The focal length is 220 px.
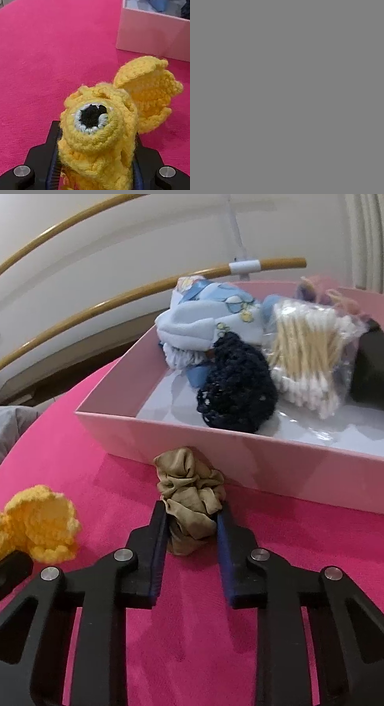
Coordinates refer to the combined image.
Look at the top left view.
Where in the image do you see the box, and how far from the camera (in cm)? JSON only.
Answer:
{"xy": [162, 35], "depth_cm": 17.0}

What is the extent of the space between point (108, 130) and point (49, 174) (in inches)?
1.18

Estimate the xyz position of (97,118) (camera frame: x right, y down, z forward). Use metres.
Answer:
(0.001, 0.010, 0.093)

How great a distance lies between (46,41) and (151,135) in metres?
0.129

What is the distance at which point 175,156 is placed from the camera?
14.5 centimetres

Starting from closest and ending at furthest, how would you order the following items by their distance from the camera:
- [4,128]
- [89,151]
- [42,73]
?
1. [89,151]
2. [4,128]
3. [42,73]

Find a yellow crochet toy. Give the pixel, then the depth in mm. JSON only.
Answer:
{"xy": [102, 131], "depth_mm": 88}

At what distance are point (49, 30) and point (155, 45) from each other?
0.350 feet

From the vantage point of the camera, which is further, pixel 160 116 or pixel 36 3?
pixel 36 3

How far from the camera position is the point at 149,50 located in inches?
7.43

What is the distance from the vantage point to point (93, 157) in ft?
0.301

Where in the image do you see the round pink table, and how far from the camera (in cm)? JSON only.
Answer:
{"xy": [7, 74], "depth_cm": 17.9}

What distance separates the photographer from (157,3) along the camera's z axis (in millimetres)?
226

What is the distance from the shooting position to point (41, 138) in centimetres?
14.9

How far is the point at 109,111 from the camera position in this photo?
9.3 centimetres

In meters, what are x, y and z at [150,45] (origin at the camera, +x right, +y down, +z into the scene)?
(0.048, -0.042, 0.183)

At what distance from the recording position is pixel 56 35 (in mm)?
210

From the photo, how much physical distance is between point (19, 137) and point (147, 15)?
0.424 ft

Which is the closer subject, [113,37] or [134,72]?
[134,72]

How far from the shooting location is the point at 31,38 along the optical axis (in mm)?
207
